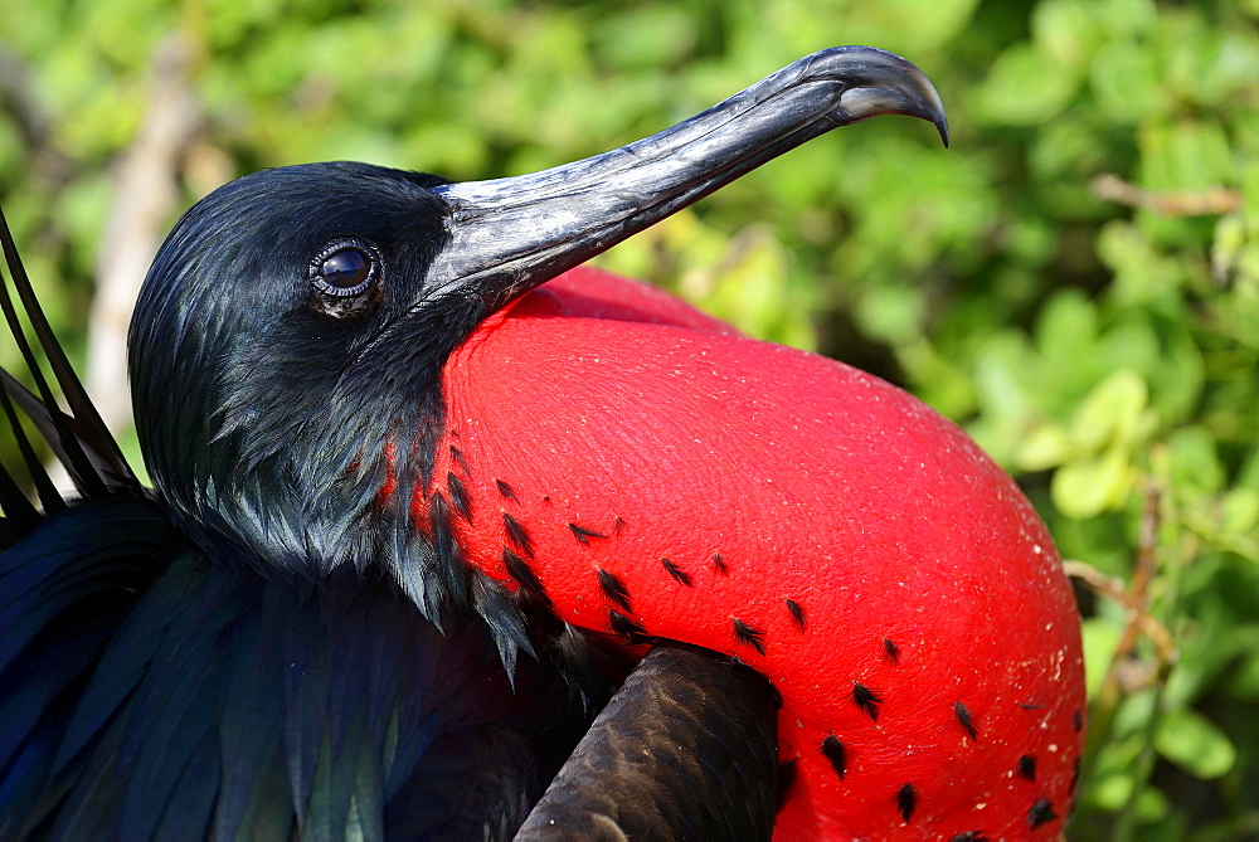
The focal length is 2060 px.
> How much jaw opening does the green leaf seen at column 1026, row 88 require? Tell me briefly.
Close to 2.1 cm.
